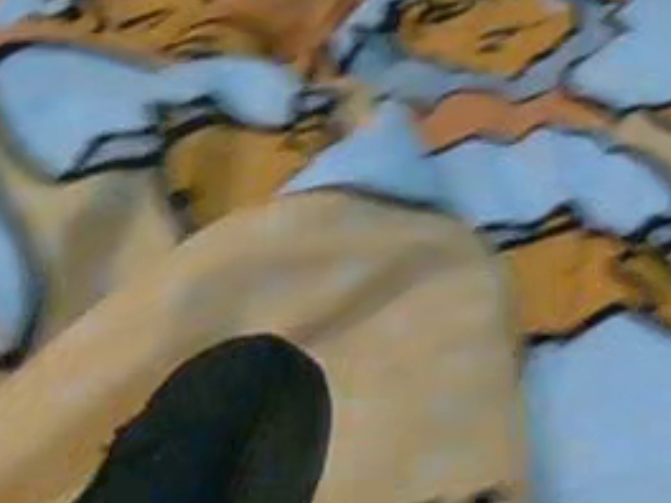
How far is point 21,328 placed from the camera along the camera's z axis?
0.33 meters

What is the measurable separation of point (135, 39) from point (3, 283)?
349 mm

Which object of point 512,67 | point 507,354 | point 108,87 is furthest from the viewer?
point 512,67

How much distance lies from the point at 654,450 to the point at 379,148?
0.16 meters

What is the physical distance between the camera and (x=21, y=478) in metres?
0.29

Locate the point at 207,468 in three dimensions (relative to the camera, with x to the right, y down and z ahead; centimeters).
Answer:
(-0.9, 1.6, 7.6)

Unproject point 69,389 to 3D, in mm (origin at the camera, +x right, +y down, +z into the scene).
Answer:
(-75, 41, 308)

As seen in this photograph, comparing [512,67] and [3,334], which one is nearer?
[3,334]

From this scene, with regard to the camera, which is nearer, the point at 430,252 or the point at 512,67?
the point at 430,252

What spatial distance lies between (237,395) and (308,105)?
36.6 centimetres

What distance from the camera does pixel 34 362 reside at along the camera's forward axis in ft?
1.04

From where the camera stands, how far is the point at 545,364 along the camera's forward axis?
1.097ft

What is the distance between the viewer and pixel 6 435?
298 millimetres

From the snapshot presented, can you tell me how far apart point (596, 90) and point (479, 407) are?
0.24 meters

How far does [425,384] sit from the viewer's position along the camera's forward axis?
306mm

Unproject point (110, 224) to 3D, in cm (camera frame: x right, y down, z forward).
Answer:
(-7.4, -0.8, 36.0)

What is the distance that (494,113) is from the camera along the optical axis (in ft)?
1.61

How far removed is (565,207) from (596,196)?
1.4 cm

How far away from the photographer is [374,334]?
32.6cm

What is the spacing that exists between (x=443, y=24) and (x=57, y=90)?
0.850 ft

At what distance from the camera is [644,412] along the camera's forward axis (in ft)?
1.01

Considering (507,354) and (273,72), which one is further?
(273,72)

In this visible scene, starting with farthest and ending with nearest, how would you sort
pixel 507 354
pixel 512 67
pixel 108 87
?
pixel 512 67
pixel 108 87
pixel 507 354
